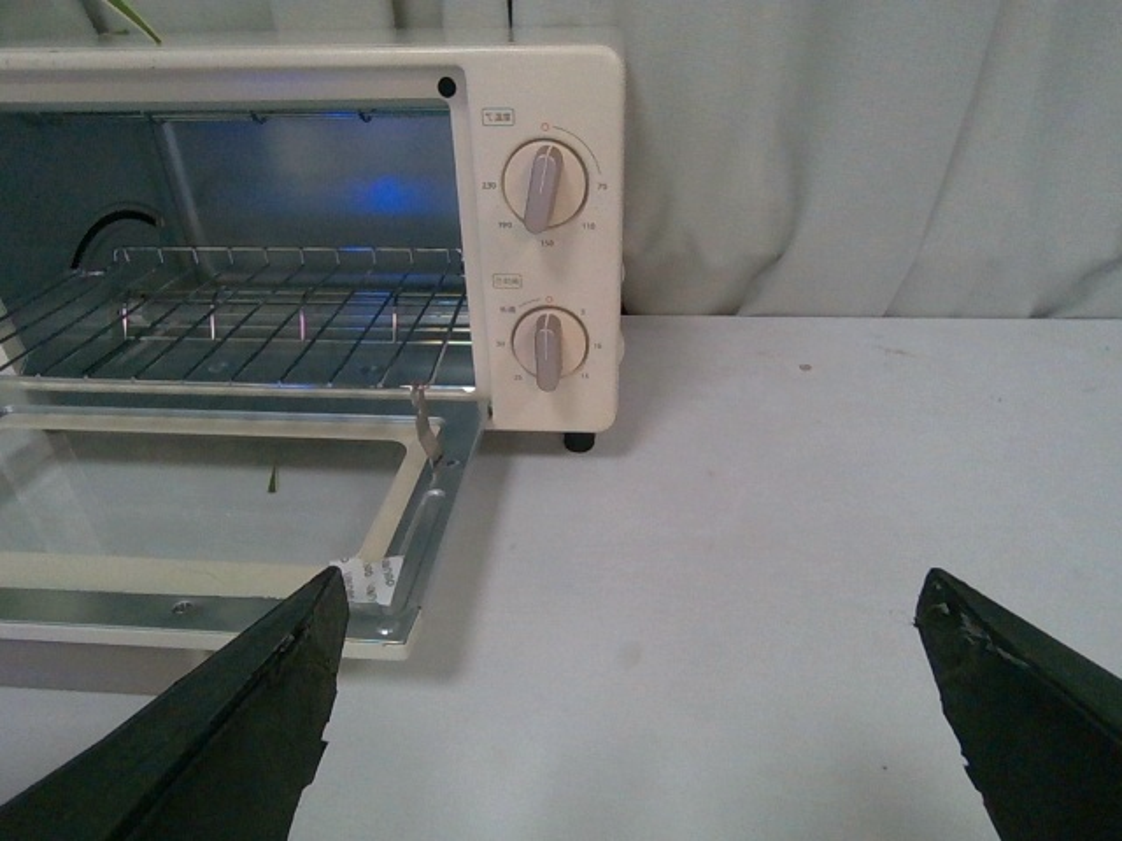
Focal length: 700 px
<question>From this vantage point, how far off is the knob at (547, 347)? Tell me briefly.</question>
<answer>Close to 31.5 centimeters.</answer>
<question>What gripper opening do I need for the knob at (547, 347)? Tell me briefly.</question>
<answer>Maybe 3.4 centimeters.</answer>
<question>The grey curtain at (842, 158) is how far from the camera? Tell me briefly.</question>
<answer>Estimated at 47.1 centimeters.</answer>
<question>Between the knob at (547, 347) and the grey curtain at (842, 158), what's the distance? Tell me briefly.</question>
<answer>About 29.1 centimeters.</answer>
